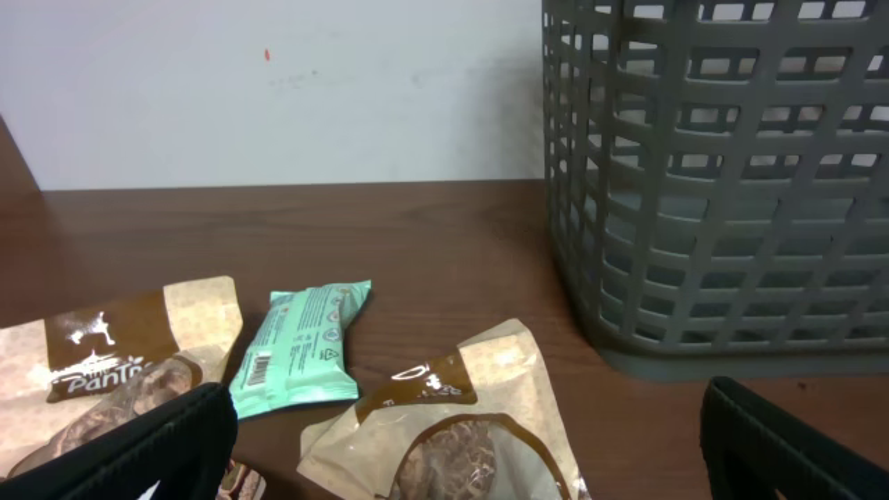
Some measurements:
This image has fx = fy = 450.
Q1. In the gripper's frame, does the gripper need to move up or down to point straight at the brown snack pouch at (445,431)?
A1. down

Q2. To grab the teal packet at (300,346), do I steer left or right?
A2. left

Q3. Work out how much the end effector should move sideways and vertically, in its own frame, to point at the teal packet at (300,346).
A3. 9.8 cm to the left / 11.9 cm down

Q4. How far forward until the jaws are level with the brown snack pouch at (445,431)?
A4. 9.6 cm

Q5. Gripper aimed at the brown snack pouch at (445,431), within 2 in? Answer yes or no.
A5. no

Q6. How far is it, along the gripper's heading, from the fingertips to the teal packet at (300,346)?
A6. 17.3 cm

